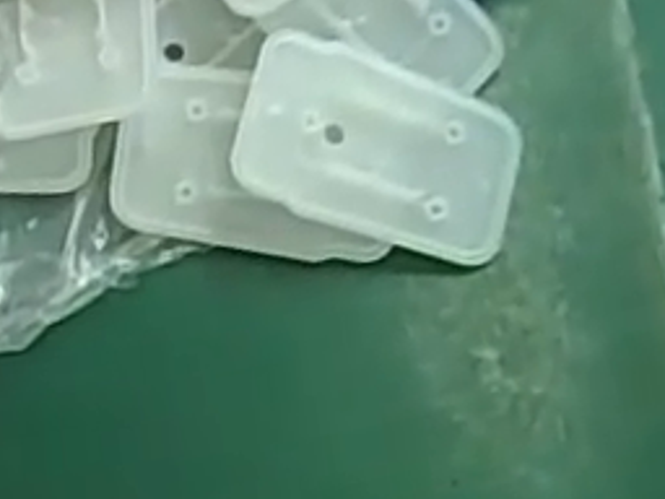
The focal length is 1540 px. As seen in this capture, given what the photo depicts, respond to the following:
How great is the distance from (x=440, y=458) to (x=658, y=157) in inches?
3.72

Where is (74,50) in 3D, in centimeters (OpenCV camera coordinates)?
(-6.3, -4.8, 37.3)

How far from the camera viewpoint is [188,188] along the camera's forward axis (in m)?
0.370

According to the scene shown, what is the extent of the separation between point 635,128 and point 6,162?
15.4 centimetres

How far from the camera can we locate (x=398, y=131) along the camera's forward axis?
1.230 feet

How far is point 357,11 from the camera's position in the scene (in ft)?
1.262

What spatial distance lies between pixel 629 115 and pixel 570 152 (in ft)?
0.055

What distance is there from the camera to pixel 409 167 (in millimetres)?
372

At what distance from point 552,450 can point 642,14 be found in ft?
0.391

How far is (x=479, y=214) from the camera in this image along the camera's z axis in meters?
0.375

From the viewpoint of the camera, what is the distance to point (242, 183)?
0.366m

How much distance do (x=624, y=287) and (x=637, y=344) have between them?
0.57 inches

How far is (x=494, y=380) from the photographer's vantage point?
36.5 cm

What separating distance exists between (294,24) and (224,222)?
5.1 centimetres

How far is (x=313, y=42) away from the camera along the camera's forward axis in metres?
0.375

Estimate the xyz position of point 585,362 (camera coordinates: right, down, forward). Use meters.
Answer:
(0.060, 0.027, 0.366)

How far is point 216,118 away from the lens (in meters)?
0.373

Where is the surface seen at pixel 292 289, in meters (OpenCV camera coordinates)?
(-0.010, 0.010, 0.373)
